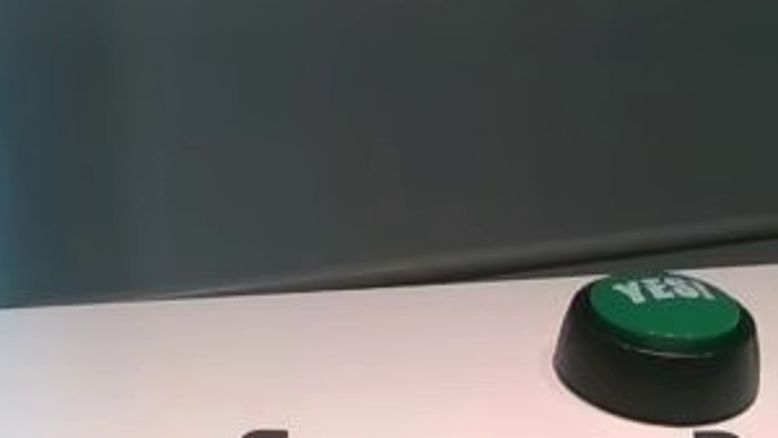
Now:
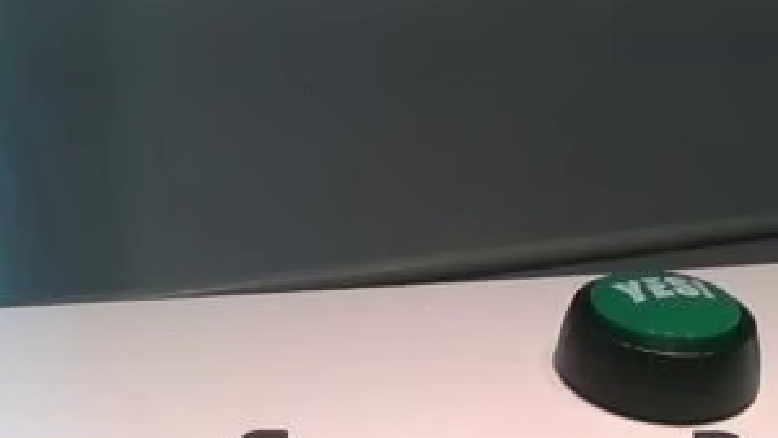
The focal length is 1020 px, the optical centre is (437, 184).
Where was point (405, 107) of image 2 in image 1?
[407, 108]
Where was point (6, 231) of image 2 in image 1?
[5, 232]
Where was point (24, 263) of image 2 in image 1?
[24, 263]
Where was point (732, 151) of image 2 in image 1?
[734, 152]
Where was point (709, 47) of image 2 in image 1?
[711, 49]
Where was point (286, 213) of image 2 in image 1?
[287, 215]
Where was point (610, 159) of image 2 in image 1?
[612, 160]
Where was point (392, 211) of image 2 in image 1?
[394, 212]
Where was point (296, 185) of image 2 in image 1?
[298, 186]
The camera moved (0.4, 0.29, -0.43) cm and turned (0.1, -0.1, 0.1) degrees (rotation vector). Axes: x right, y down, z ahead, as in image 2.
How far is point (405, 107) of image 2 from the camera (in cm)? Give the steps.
Match in image 1: (407, 108)
Lens distortion: small
With the camera's turn undone = (407, 108) rotated by (-0.1, 0.1, -0.1) degrees = (409, 110)
Shift in x = 409 - 405 = 4 px, too small to triangulate
Depth ≈ 100.6 cm
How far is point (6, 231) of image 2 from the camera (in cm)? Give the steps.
Match in image 1: (5, 232)
Lens distortion: small
With the camera's turn undone = (5, 232) rotated by (-0.1, 0.1, -0.1) degrees = (7, 235)
Shift in y = 235 - 231 = 4 px, too small to triangulate
Depth ≈ 91.8 cm
